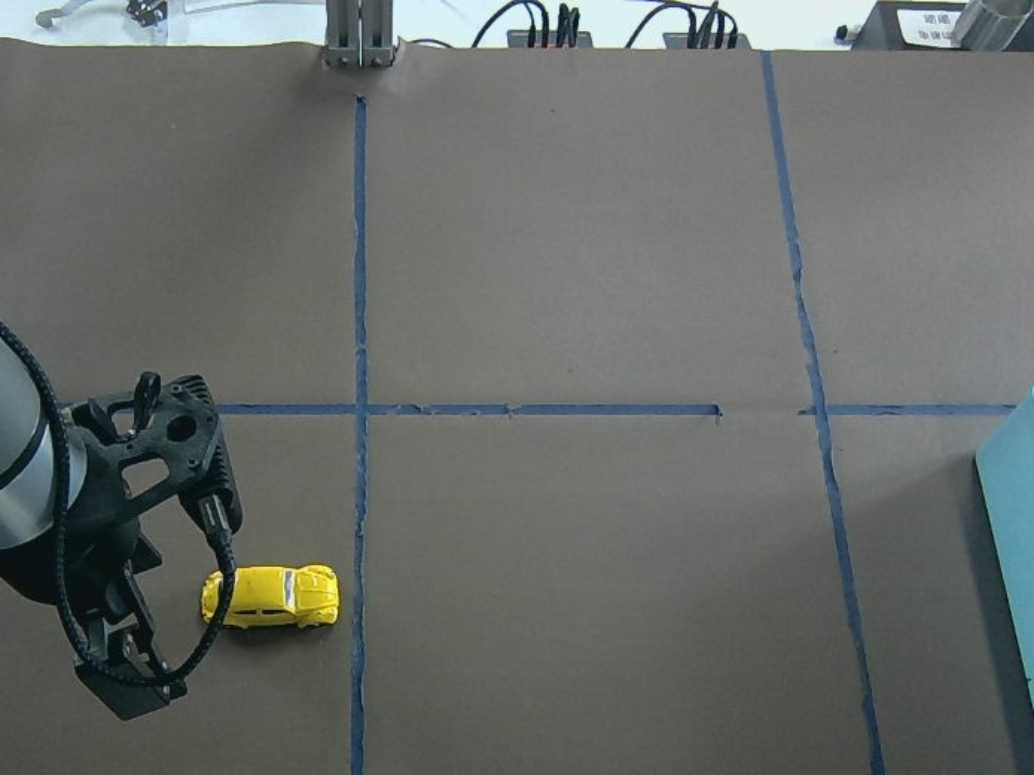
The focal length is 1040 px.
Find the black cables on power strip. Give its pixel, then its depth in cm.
(720, 31), 112.9 cm
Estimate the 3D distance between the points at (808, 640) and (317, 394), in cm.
45.1
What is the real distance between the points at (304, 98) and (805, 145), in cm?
48.7
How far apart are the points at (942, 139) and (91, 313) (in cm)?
82.4
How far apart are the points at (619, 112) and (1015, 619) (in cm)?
58.3
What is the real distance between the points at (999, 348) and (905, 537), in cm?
21.7
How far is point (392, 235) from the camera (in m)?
0.966
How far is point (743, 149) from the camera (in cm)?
100.0
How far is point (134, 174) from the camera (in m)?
0.981
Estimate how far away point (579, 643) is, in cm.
82.8
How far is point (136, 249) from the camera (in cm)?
95.3
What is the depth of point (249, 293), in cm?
93.9
